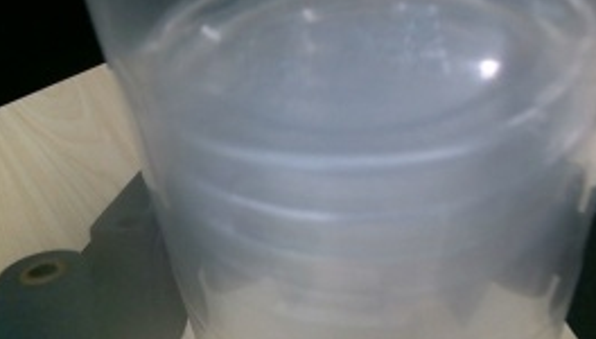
(1) depth of the spot at (93, 127)
Reply in plain English.
Solution: Along the camera's viewing axis, the spot at (93, 127) is 377 mm out.
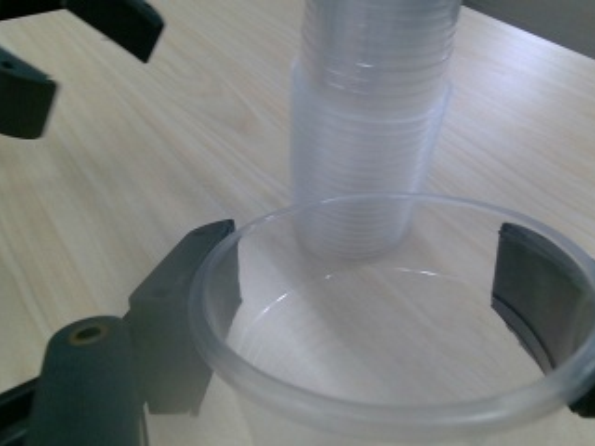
(2) depth of the single cup @ (402, 335)
Reply in plain English.
Solution: Along the camera's viewing axis, the single cup @ (402, 335) is 192 mm out.
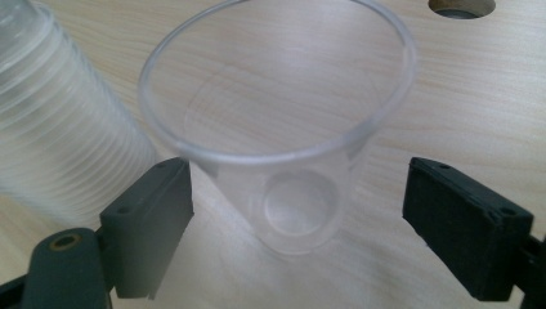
(3) depth of the spot at (121, 110)
Reply in plain English.
Solution: Along the camera's viewing axis, the spot at (121, 110) is 148 mm out.
